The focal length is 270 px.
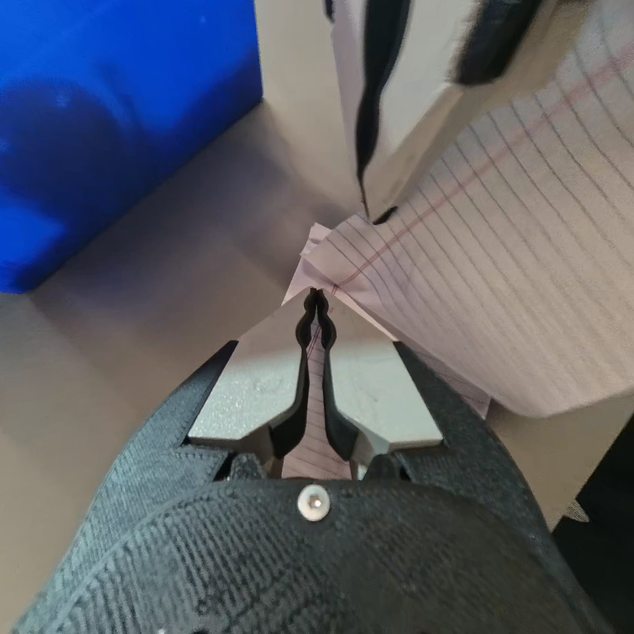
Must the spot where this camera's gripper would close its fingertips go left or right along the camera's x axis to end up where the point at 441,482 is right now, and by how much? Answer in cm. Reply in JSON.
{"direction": "right", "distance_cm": 2.7}

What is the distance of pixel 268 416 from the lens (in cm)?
6.9

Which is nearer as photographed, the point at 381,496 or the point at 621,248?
the point at 381,496

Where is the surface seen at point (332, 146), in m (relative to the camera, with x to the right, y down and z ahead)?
(0.010, -0.106, 0.166)

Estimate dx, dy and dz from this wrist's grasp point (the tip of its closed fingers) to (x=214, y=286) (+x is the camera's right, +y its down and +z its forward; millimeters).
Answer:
(-60, -3, 4)

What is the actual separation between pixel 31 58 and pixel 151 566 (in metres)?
0.145

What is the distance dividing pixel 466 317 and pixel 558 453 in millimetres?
99

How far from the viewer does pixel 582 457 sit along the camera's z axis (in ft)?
0.477

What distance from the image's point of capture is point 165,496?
0.054 m

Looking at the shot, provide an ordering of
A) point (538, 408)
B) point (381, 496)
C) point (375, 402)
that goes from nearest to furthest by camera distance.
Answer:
point (381, 496)
point (375, 402)
point (538, 408)

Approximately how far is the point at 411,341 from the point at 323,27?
21.2 cm

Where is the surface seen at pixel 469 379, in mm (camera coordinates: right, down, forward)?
(80, 33, 140)

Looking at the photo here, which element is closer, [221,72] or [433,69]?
[433,69]

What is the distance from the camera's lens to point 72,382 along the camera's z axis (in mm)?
149

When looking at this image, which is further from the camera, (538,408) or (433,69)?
(538,408)

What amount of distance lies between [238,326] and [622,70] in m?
0.173

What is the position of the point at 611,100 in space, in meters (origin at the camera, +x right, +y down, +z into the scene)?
(0.090, -0.066, 0.081)

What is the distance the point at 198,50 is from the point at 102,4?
0.133 ft

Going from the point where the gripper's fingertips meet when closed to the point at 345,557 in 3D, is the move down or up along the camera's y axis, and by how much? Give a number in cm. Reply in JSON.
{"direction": "down", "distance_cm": 5.4}

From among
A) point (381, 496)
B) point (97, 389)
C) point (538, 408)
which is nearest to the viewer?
point (381, 496)

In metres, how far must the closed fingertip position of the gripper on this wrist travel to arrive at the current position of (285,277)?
0.021

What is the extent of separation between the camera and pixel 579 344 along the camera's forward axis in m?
0.106

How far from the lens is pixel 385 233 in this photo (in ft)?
0.436

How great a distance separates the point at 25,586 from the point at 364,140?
0.268m

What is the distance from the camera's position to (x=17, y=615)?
0.445 feet

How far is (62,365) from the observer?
0.494 feet

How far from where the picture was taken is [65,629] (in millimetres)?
37
